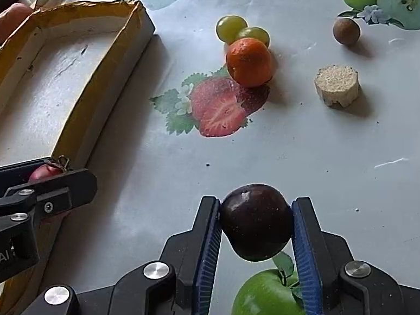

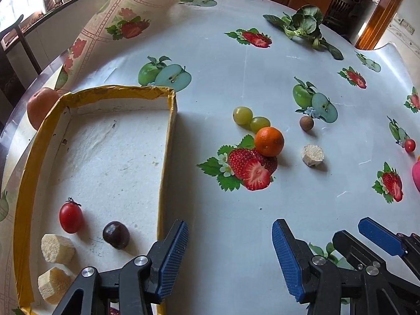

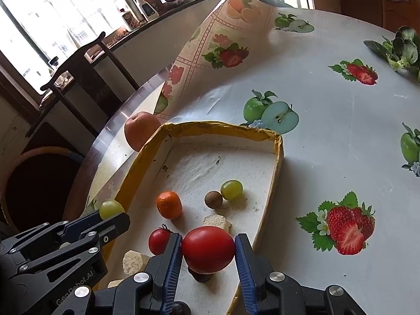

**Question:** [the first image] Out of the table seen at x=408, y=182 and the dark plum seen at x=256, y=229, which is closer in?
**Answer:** the dark plum

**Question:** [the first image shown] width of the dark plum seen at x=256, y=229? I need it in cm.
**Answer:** 2.4 cm

